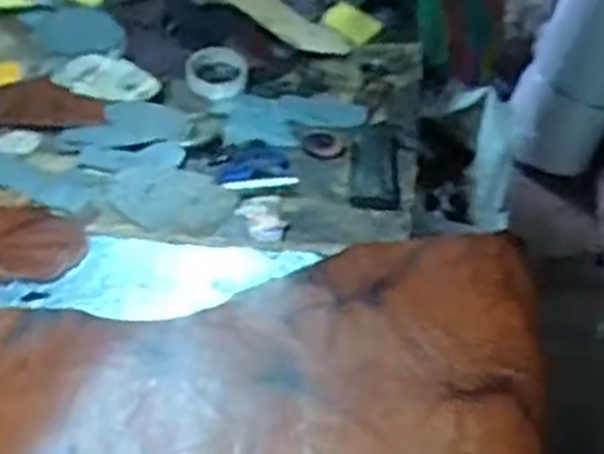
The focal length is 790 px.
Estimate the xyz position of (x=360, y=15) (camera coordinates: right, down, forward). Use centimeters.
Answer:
(9.2, -33.4, 127.0)

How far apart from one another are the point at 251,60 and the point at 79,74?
256 millimetres

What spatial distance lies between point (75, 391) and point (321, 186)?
384 mm

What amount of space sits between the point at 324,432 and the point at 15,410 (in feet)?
0.830

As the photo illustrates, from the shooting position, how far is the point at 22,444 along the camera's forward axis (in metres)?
0.616

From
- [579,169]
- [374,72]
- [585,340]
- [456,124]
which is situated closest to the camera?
[374,72]

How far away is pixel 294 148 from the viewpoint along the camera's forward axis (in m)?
0.984

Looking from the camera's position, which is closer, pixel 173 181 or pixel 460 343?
pixel 460 343

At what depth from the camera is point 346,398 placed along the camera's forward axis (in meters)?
0.645

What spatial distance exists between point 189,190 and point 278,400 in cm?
34.0

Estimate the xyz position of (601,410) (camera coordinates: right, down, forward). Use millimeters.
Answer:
(637, 391, 1707)

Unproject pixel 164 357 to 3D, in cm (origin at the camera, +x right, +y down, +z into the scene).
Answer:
(-12.0, 11.4, 68.5)

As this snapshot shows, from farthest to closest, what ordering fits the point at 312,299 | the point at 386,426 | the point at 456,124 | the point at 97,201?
the point at 456,124 → the point at 97,201 → the point at 312,299 → the point at 386,426

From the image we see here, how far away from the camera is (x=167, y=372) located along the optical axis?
670 mm

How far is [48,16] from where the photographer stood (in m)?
1.260

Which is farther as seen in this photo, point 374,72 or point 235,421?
point 374,72

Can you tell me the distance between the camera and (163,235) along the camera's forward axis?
837 mm

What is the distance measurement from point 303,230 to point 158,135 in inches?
9.33

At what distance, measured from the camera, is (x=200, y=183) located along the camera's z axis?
3.012 ft

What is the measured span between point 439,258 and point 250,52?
1.916 ft

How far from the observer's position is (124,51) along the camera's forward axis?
1229mm

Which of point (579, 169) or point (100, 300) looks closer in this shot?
point (100, 300)

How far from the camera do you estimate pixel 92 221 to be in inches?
34.13
